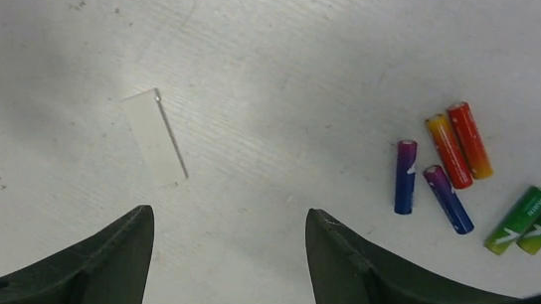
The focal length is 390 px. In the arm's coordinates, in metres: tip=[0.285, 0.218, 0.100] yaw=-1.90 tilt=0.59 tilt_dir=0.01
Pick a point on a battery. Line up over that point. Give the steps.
Battery: pixel (534, 202)
Going straight down, the gripper lands at: (264, 148)
Offset right in the picture ≈ 0.149 m
Offset up in the picture ≈ -0.017 m
Picture right, in the arm's axes = (cos(yaw), sin(yaw)) = (cos(-1.90), sin(-1.90)) = (-0.323, -0.946)
Picture up, in the arm's axes = (-sin(yaw), cos(yaw)) = (0.946, -0.323)
Move = offset right × picture right + offset up × picture up = 0.149 × (-0.323, -0.946) + (-0.017) × (0.946, -0.323) = (-0.064, -0.135) m
Goal = tip + move = (0.285, 0.218) + (-0.064, -0.135) = (0.221, 0.083) m
Length of the move = √((-0.064)² + (-0.135)²) = 0.149 m
Lined up before moving (within 0.02 m)? 0.149 ≥ 0.02, so no
